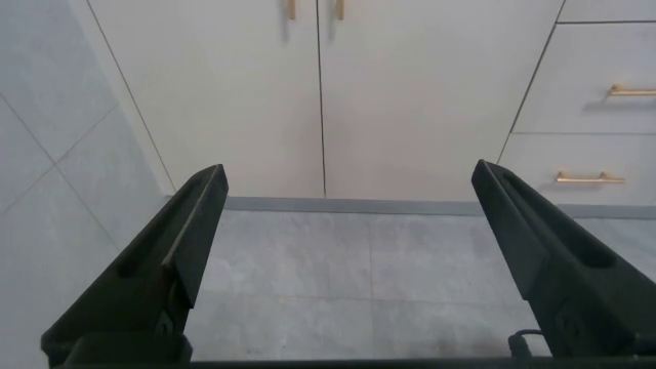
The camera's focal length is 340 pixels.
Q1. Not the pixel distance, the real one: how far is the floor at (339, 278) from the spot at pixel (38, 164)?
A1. Just about 65.5 centimeters.

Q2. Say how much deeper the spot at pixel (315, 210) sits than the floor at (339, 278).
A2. Roughly 16.7 centimeters.

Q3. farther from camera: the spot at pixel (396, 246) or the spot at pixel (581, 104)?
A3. The spot at pixel (396, 246) is the more distant one.

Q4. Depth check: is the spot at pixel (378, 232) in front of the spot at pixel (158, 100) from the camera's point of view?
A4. No

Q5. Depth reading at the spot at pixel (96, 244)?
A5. Looks like 66.4 centimeters.

